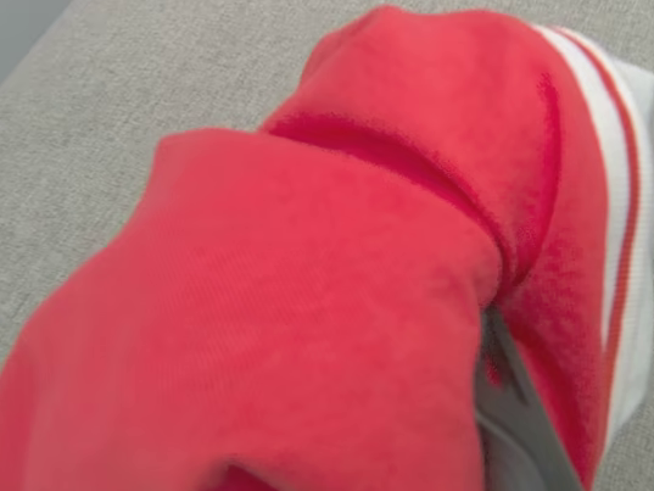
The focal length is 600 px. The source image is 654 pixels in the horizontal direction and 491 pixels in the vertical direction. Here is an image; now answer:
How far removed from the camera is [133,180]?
270 mm

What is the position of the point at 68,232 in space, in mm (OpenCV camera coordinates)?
(-105, -5, 263)

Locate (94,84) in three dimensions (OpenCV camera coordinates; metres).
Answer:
(-0.112, -0.078, 0.312)

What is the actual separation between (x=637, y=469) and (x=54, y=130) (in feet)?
0.94

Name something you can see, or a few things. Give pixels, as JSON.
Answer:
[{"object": "red garment", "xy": [273, 321]}]

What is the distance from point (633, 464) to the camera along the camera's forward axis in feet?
0.57

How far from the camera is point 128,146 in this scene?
281 millimetres

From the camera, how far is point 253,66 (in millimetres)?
290

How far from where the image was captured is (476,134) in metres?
0.10

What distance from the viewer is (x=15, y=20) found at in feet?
1.68

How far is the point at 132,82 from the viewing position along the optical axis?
1.001ft

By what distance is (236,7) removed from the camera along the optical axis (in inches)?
12.46
